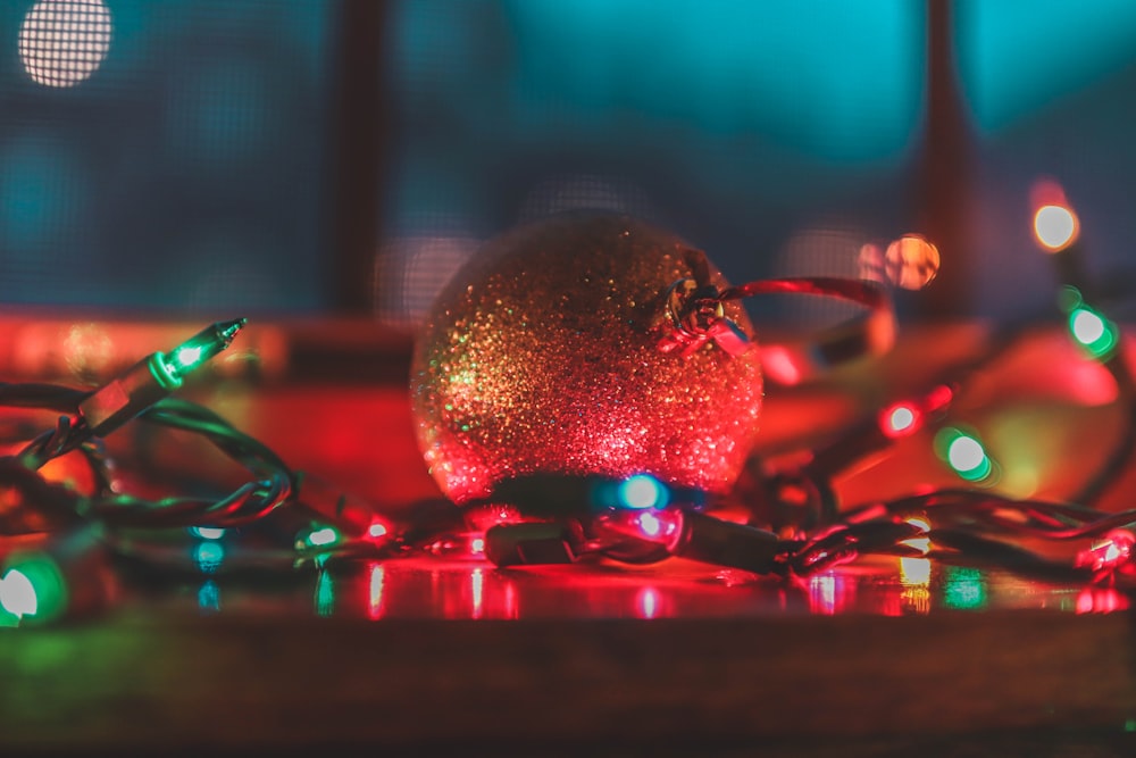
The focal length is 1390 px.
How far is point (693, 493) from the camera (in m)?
0.247
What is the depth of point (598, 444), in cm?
23.8
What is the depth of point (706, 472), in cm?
24.7
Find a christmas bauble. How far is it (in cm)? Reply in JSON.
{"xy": [582, 364], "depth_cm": 23.7}
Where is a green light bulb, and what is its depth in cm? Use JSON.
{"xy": [193, 352], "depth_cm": 23.1}
